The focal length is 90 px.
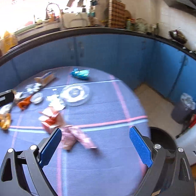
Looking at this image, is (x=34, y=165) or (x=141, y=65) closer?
(x=34, y=165)

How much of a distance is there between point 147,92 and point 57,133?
54.36 inches

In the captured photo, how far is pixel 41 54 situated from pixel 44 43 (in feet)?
0.204

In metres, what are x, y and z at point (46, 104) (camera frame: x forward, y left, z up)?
(0.249, 0.154, -0.017)

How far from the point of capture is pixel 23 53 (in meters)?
0.322

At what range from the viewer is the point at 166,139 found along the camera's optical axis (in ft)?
0.788

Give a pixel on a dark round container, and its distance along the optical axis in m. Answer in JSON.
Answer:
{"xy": [161, 140], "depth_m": 0.257}

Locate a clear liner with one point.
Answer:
[188, 100]

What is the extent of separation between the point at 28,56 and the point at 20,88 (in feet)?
0.583

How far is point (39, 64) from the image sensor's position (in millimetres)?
418

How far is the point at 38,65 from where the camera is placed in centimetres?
41.6

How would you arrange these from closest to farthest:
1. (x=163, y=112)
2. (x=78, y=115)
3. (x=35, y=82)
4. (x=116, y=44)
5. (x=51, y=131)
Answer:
(x=51, y=131) < (x=78, y=115) < (x=35, y=82) < (x=116, y=44) < (x=163, y=112)

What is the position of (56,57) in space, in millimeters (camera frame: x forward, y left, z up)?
(460, 237, 233)

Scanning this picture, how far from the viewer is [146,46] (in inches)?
33.46

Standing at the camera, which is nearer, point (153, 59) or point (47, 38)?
point (47, 38)

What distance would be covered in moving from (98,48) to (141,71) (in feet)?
2.445

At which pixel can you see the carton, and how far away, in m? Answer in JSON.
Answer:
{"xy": [51, 119], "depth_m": 0.181}

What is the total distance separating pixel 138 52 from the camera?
82.3cm

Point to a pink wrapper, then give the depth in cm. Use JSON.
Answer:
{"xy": [76, 137], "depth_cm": 15.9}

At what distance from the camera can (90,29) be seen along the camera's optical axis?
466 millimetres

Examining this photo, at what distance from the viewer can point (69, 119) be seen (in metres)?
0.212
